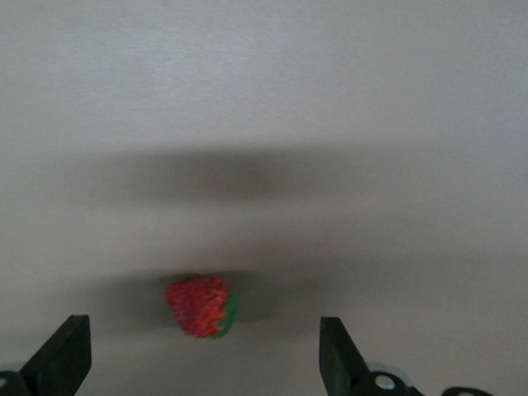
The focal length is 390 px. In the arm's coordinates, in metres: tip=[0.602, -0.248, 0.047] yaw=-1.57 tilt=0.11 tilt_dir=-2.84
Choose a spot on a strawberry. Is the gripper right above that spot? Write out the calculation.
Strawberry: pixel (203, 306)
Spot straight below the gripper: (208, 281)
Offset right in the picture ≈ -0.003 m
Offset up in the picture ≈ -0.009 m
Picture right, in the arm's axes = (cos(yaw), sin(yaw)) = (cos(-1.57), sin(-1.57)) = (0.001, -1.000)
Picture up, in the arm's axes = (-sin(yaw), cos(yaw)) = (1.000, 0.001)
Move = offset right × picture right + offset up × picture up = -0.003 × (0.001, -1.000) + (-0.009) × (1.000, 0.001) = (-0.009, 0.003) m
Target = tip + move = (0.602, -0.248) + (-0.009, 0.003) = (0.593, -0.245) m
Length of the move = √((-0.009)² + 0.003²) = 0.009 m
Lined up (within 0.02 m)? 0.009 < 0.02, so yes
